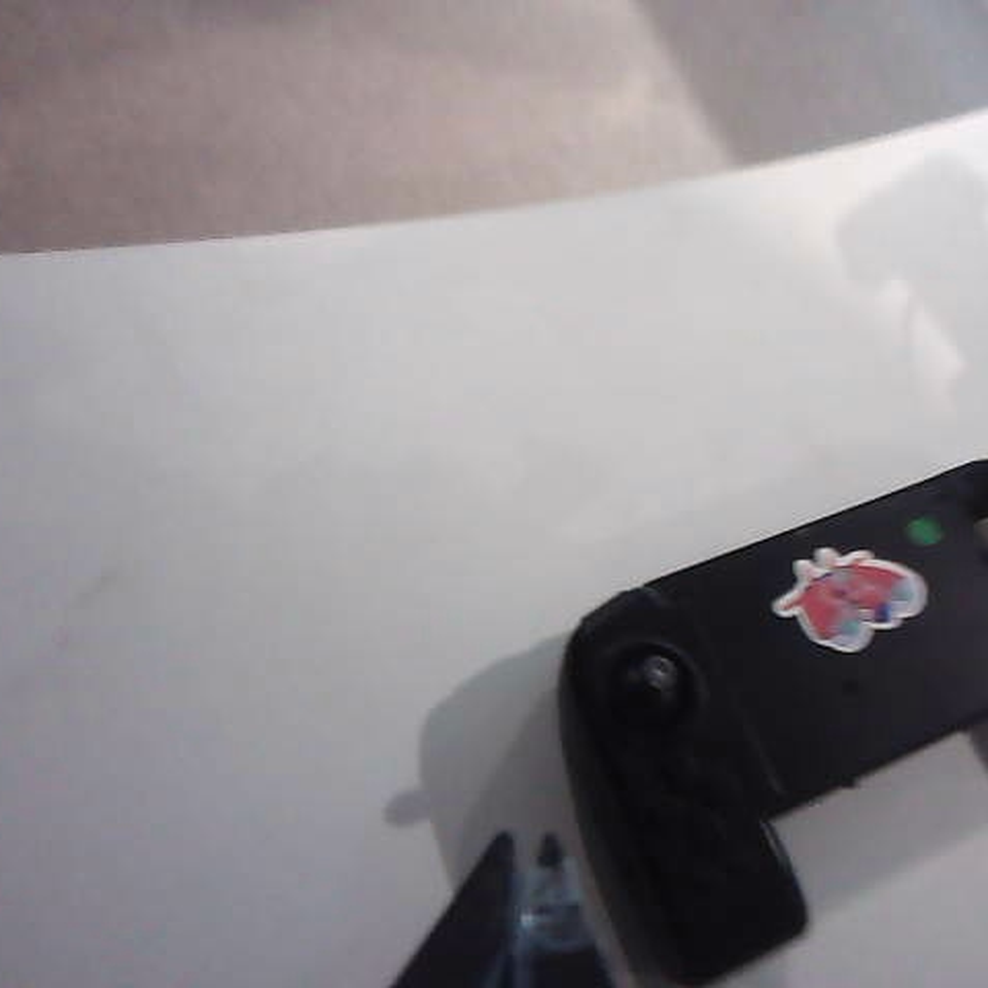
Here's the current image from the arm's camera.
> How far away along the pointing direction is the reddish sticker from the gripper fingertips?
~188 mm.
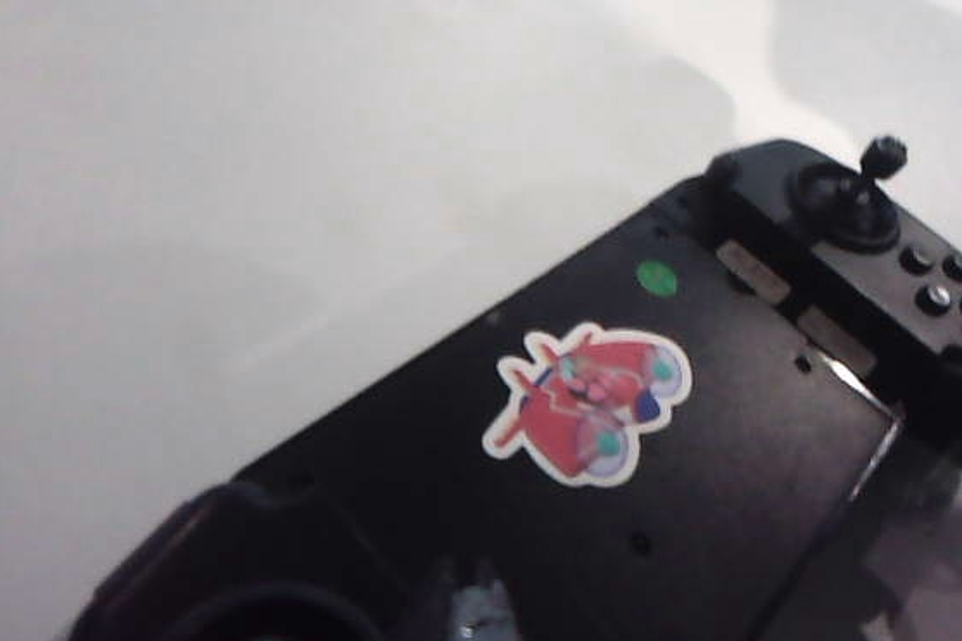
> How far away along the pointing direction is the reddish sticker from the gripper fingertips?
~65 mm.
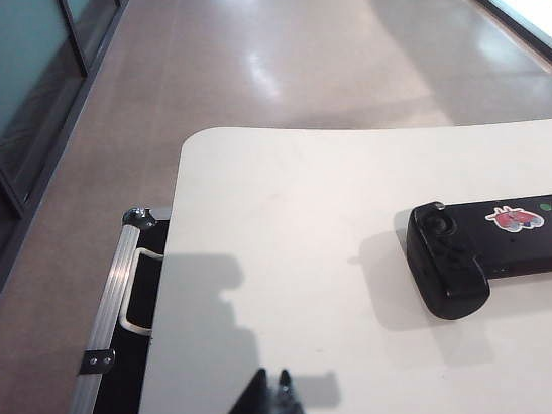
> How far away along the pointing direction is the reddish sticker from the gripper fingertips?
~300 mm.
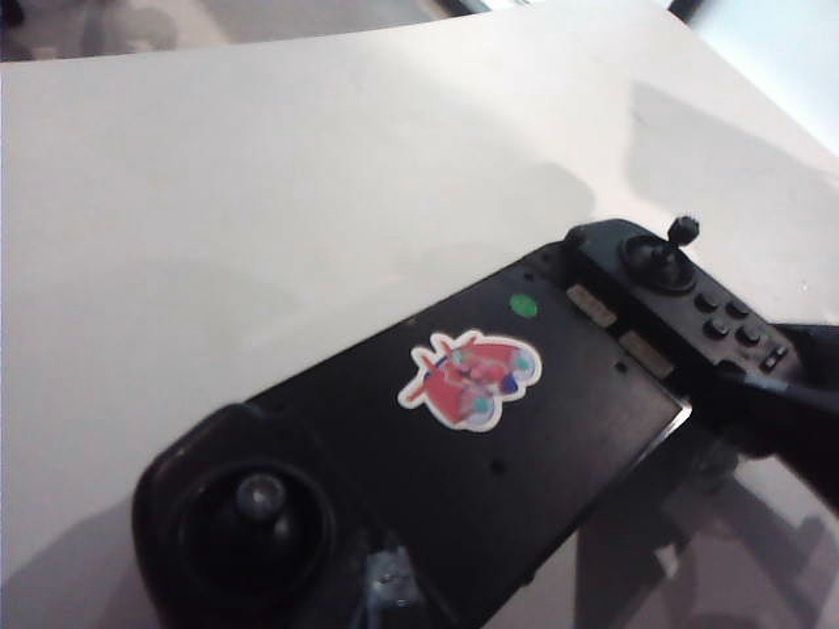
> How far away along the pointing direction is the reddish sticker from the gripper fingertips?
~88 mm.
